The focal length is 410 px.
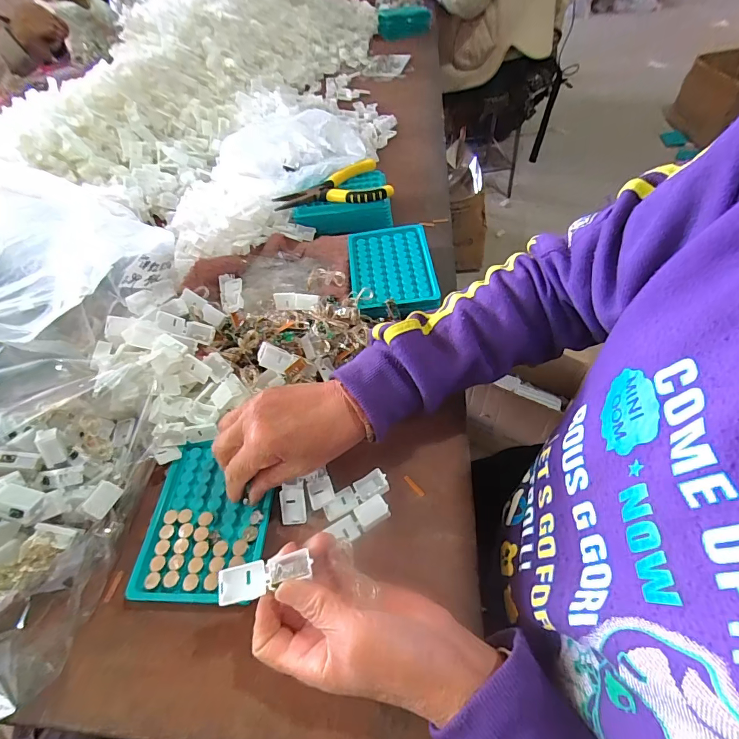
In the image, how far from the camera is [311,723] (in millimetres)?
255

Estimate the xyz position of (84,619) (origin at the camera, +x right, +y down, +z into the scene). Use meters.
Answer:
(-0.212, 0.186, 0.304)

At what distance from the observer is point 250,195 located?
0.556 metres

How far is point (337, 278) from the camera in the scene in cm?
48.7

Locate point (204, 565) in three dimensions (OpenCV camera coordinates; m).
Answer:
(-0.124, 0.147, 0.307)

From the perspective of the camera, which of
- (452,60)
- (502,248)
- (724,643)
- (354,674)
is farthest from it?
(502,248)

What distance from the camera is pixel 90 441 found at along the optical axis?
0.335 metres

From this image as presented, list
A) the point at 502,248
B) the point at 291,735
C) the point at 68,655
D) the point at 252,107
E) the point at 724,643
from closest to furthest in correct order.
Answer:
1. the point at 724,643
2. the point at 291,735
3. the point at 68,655
4. the point at 252,107
5. the point at 502,248

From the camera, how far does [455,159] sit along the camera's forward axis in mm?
1534

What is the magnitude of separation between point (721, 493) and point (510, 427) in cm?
88.3

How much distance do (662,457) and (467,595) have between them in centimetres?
16.5

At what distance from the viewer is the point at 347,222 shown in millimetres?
561

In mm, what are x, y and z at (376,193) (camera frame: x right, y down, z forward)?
(9, -231, 537)

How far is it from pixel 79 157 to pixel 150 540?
0.675m

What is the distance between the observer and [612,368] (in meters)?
0.247

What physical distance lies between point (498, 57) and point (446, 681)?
1767 mm

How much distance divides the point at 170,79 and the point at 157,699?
3.213 feet

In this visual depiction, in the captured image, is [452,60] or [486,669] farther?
[452,60]

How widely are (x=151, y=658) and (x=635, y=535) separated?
1.046ft

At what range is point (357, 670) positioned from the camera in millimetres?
217

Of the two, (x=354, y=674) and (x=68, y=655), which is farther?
(x=68, y=655)

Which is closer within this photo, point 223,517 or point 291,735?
point 291,735

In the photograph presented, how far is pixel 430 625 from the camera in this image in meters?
0.242
